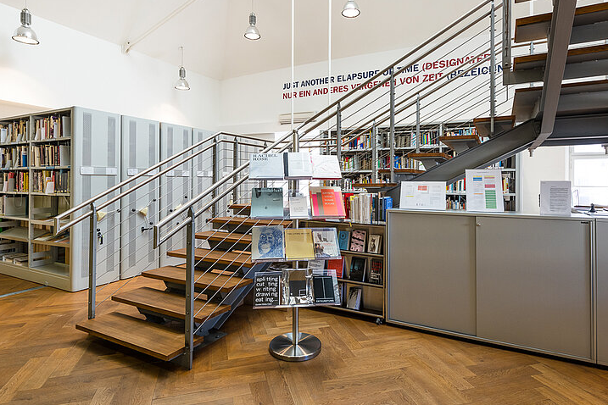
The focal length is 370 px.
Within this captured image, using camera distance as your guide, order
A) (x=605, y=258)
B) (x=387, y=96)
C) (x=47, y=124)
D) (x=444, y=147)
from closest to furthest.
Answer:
(x=605, y=258) < (x=47, y=124) < (x=444, y=147) < (x=387, y=96)

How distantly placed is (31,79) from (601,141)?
7761mm

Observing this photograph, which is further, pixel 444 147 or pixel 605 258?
pixel 444 147

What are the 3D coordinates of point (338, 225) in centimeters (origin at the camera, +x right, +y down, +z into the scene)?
(37, 23, 393)

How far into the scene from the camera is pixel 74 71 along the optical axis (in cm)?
649

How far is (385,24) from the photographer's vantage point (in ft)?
22.3

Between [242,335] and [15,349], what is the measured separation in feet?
5.79

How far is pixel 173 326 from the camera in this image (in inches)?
128

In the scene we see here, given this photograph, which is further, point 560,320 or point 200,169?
point 200,169

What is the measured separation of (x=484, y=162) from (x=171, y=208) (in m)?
4.43

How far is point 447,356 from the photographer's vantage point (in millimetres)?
2934

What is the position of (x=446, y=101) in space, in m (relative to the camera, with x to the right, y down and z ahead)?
(2.60, -1.85, 6.62)

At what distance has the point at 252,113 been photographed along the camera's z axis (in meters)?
8.91

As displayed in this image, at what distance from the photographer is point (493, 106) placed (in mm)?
3135

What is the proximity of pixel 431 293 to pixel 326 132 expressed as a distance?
4276 millimetres

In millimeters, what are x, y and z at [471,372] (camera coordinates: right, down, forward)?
(1179, 1189, 2682)

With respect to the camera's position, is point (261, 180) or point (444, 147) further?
point (444, 147)

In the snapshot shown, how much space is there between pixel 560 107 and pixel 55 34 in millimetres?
7324

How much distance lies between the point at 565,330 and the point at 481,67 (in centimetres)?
490

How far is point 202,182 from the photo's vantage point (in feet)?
20.5

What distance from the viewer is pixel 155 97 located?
7.97 m

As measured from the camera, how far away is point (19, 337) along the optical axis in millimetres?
3345

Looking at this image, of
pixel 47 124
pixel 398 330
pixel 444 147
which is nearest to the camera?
pixel 398 330
